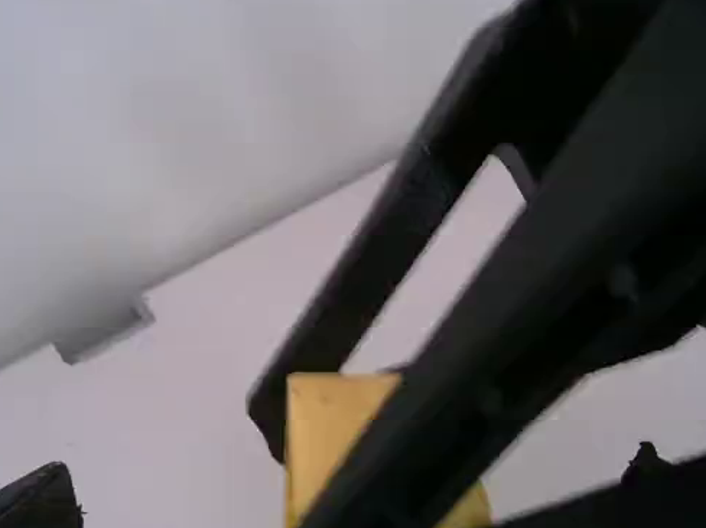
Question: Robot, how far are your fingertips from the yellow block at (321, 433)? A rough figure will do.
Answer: Distance from the claw tips to the yellow block at (321, 433) is estimated at 0.02 metres.

